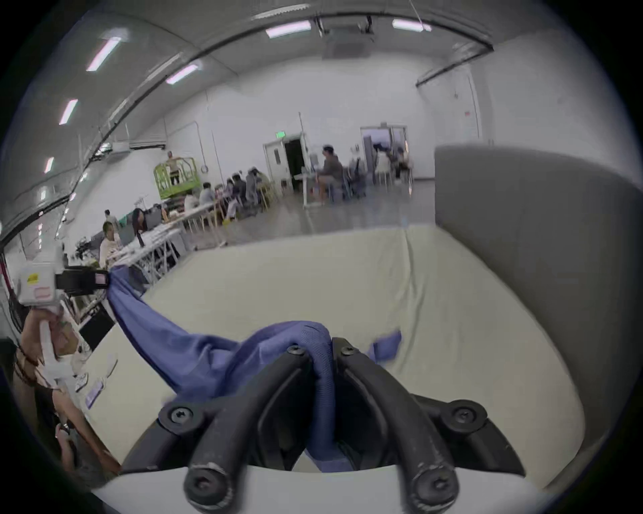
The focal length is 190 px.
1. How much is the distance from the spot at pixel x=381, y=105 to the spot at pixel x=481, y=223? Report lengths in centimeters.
about 680.3cm
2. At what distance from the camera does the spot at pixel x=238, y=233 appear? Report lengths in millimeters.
about 3511mm
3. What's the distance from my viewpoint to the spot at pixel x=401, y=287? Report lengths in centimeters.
about 65.0cm
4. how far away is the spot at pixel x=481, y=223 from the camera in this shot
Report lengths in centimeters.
about 62.4cm
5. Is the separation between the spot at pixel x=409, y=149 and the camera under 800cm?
yes
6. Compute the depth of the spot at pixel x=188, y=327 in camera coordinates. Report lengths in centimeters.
about 61.7cm
